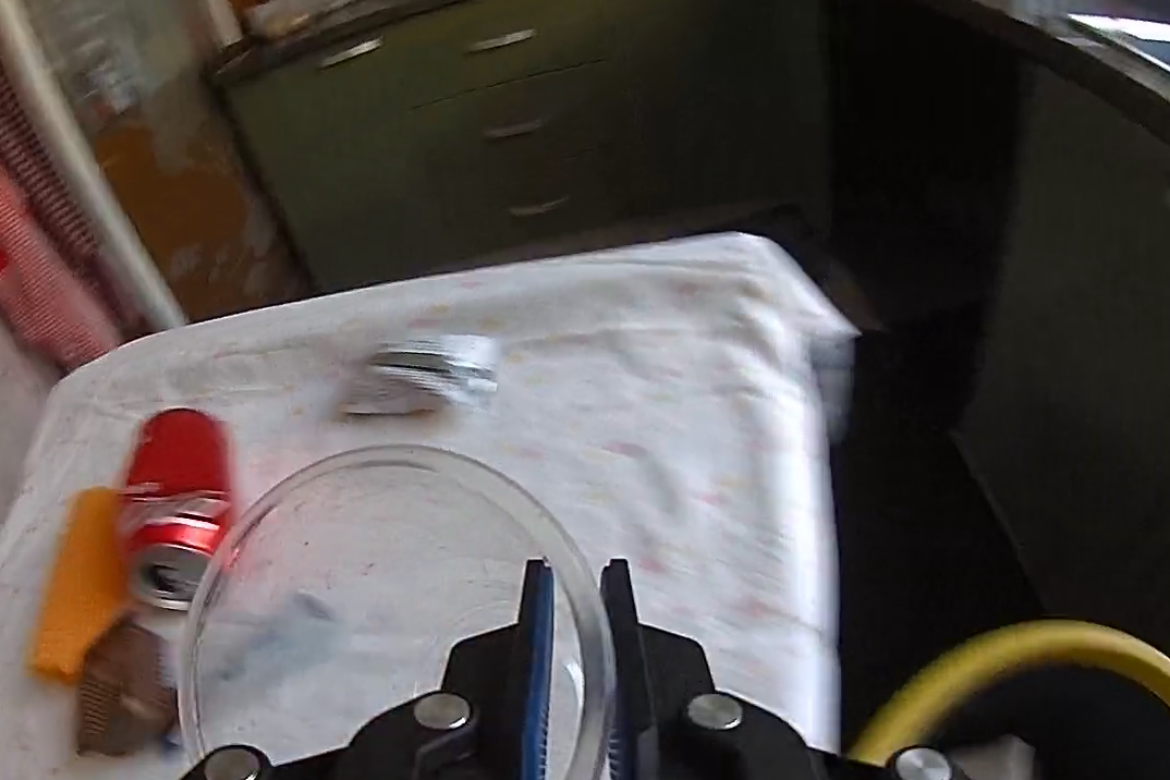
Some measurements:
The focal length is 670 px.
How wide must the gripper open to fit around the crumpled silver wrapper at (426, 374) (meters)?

0.045 m

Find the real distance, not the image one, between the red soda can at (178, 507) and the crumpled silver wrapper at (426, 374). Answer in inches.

6.3 in

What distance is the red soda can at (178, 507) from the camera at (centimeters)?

30.6 cm

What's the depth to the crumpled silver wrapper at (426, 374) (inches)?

15.1 in

